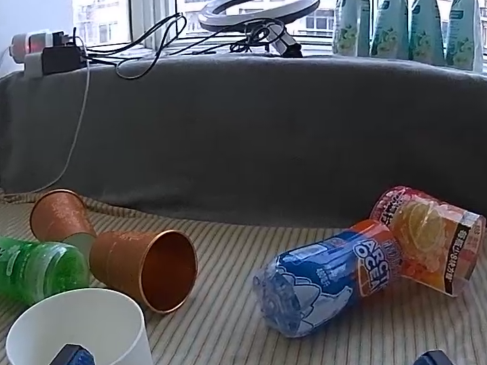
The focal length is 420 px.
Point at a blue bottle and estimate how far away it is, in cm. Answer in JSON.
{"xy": [316, 284], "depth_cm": 30.5}
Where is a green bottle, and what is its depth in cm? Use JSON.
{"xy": [30, 267], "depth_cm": 32.8}
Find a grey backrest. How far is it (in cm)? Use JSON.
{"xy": [282, 135], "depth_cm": 52.1}
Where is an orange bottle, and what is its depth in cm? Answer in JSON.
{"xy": [431, 240], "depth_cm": 33.8}
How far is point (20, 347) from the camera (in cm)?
19.6
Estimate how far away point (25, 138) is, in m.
0.611
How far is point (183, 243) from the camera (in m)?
0.378
